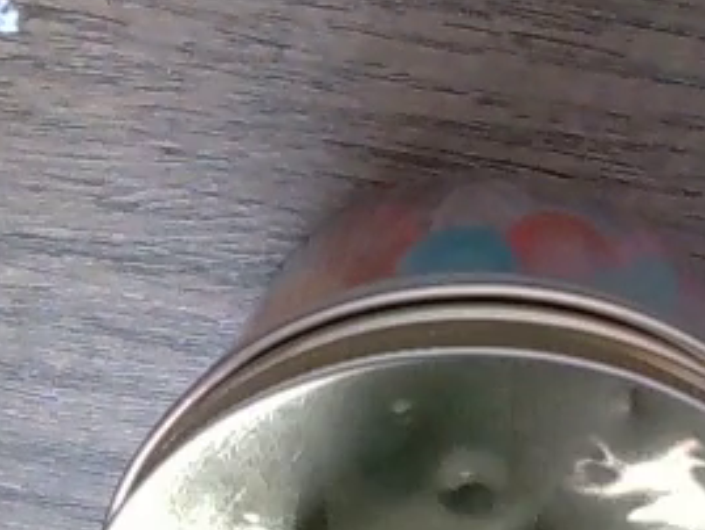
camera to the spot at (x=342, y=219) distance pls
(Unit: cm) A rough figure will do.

15 centimetres

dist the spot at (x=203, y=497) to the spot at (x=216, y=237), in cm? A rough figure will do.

7 centimetres

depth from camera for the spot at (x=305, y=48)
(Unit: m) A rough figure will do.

0.15 metres

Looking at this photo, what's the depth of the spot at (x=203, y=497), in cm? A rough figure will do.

10 centimetres

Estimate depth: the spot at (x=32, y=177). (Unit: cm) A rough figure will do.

16 centimetres

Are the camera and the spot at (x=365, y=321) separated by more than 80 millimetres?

yes

